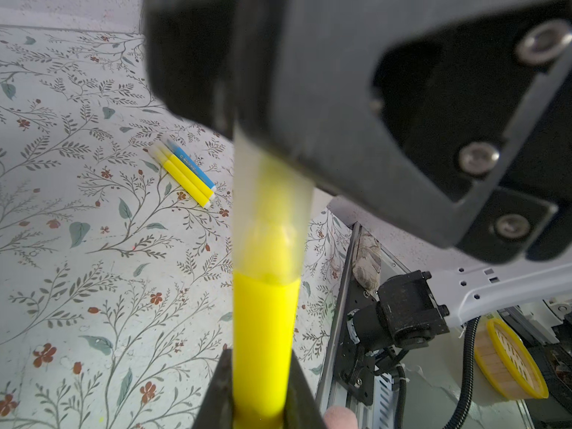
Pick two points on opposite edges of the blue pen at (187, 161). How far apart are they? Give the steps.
Real size ~ 12.2 cm
Endpoints: (166, 139), (215, 189)
Apparent size = sqrt((215 - 166)**2 + (189 - 139)**2) = 70 px
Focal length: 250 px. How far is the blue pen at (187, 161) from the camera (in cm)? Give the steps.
Distance from the camera = focal length * real size / apparent size = 250 * 12.2 / 70 = 43.6 cm
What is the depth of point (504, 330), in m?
0.66
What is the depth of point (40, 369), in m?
0.21
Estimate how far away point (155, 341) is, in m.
0.27
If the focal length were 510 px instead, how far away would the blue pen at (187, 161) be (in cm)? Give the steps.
Distance from the camera = focal length * real size / apparent size = 510 * 12.2 / 70 = 88.9 cm
